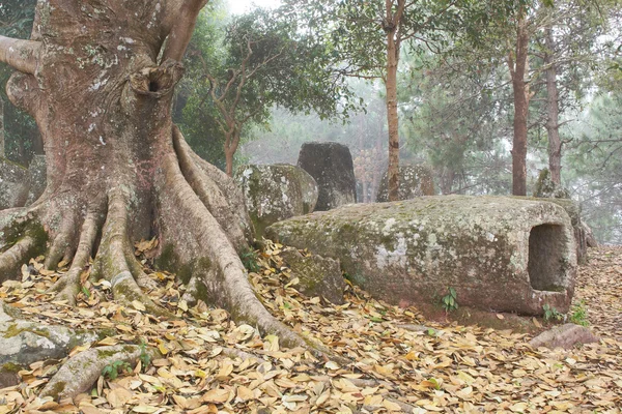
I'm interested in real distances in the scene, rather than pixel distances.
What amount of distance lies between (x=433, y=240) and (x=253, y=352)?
3.11 meters

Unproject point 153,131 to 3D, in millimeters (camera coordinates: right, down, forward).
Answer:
(-1870, -895, 6078)

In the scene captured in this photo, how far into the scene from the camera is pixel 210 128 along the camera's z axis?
19.2m

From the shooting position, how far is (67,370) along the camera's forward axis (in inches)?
116

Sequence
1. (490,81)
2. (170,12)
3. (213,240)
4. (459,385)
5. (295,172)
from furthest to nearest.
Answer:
(490,81) → (295,172) → (170,12) → (213,240) → (459,385)

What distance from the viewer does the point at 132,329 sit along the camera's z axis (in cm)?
372

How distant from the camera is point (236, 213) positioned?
6.60m

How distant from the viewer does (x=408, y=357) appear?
14.8ft

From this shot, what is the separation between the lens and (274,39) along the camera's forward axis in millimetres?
17297

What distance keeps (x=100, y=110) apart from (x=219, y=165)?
1648 centimetres

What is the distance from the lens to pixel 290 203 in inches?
416

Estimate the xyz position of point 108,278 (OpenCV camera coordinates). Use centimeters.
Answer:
(-188, 67, 473)

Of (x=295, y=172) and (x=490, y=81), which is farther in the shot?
(x=490, y=81)

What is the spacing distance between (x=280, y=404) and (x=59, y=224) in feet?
12.1

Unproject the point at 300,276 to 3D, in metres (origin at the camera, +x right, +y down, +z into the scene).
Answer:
(-0.13, 0.82, 5.99)

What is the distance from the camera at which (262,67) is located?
57.6ft

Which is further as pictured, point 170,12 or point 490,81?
point 490,81

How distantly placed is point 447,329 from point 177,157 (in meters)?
3.83

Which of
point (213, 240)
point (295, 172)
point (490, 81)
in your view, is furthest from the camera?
point (490, 81)

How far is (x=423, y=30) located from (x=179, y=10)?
7.65m

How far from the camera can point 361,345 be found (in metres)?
4.59

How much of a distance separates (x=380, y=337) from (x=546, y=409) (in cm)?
157

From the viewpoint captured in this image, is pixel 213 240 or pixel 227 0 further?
pixel 227 0
